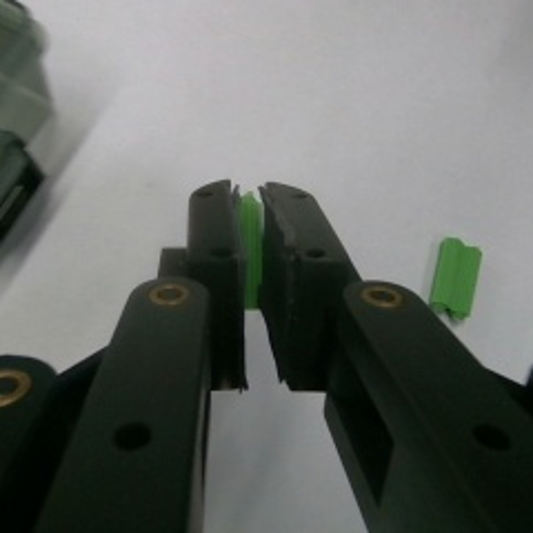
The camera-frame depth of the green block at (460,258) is 0.16 meters.
